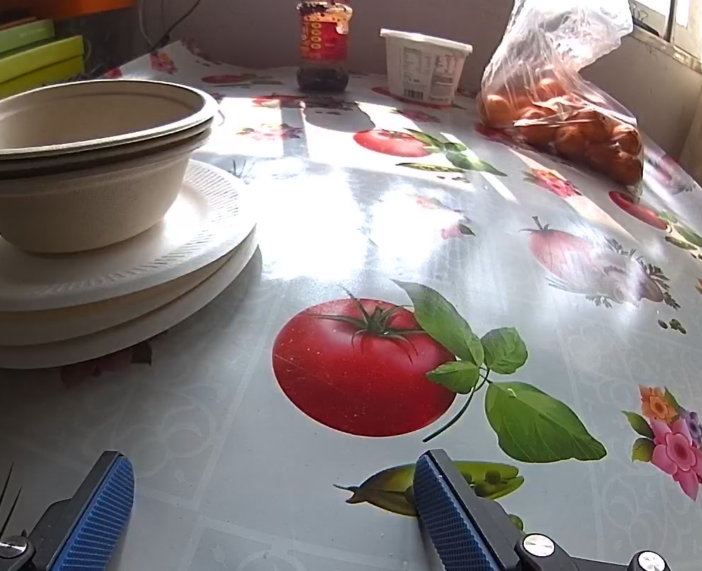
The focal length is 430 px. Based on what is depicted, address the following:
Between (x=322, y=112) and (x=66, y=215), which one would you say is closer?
(x=66, y=215)

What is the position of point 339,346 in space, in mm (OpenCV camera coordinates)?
(-4, 23, 160)

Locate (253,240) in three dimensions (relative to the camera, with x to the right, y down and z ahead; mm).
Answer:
(-43, -21, 190)

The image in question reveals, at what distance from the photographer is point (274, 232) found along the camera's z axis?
0.720 ft

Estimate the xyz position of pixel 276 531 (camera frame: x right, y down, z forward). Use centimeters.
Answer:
(-1.8, 6.5, 10.0)

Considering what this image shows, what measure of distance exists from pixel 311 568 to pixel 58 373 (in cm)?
11.4

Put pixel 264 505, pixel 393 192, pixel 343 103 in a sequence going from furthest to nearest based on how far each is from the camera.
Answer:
1. pixel 343 103
2. pixel 393 192
3. pixel 264 505

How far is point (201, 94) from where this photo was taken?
194 millimetres

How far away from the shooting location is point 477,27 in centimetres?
61.5

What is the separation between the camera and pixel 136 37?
66.0 cm

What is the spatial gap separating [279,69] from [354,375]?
26.04 inches

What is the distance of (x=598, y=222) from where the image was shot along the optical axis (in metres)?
0.30

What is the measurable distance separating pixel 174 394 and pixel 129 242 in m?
0.08

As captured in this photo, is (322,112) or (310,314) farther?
(322,112)

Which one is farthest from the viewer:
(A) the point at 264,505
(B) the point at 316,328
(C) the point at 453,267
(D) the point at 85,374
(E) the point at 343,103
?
(E) the point at 343,103

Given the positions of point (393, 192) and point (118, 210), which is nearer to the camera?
point (118, 210)

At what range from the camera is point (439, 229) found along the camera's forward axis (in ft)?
0.80

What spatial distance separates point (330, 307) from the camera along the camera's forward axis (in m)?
0.18

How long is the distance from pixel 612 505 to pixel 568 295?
0.12m

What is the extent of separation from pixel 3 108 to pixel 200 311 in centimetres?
16.3

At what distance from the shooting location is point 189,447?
0.12 meters

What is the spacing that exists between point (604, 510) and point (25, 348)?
21.0 cm

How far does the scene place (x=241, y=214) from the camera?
0.20 metres
